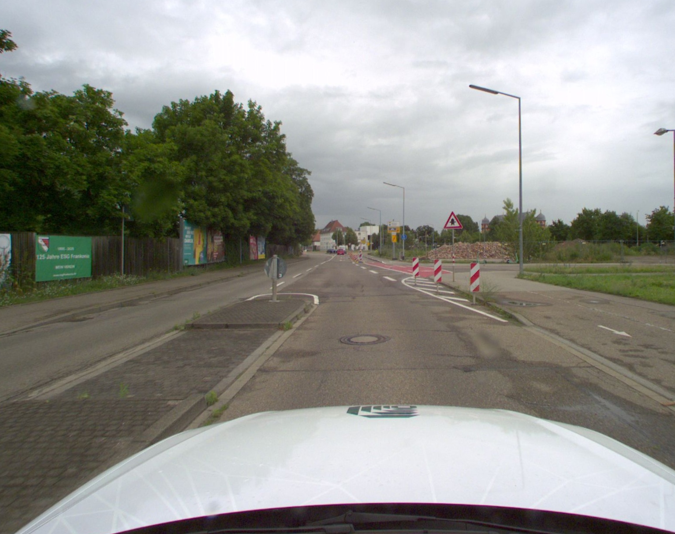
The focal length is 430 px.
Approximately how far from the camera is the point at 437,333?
731 cm

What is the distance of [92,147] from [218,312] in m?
12.3

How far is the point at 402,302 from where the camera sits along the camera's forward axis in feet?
38.4

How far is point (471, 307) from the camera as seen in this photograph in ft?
34.9

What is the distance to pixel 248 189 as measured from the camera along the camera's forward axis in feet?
104

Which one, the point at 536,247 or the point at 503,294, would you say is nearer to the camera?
the point at 503,294

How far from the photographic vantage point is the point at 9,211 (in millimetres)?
16737

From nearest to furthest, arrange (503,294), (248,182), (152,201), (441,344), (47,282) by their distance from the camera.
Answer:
(441,344) < (503,294) < (47,282) < (152,201) < (248,182)

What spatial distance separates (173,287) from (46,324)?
708 cm

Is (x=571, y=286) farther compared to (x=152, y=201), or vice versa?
(x=152, y=201)

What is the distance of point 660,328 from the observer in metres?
6.83

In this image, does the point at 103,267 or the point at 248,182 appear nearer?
the point at 103,267

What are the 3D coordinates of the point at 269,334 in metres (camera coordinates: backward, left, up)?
(-7.88, 1.18, -1.17)

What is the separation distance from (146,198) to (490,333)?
16.7m

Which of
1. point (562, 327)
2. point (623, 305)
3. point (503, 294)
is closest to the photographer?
point (562, 327)

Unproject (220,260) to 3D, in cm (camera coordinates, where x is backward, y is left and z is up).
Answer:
(-3062, 794, 52)

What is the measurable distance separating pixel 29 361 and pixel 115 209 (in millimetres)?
12819

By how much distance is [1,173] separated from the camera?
1298 cm

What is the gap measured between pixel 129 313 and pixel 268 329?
15.7 feet

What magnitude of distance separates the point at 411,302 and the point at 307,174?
178 feet

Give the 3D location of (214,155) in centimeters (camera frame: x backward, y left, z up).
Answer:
(-2614, 727, 665)

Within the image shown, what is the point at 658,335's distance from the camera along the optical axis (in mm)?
6385

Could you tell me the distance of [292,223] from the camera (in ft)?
169
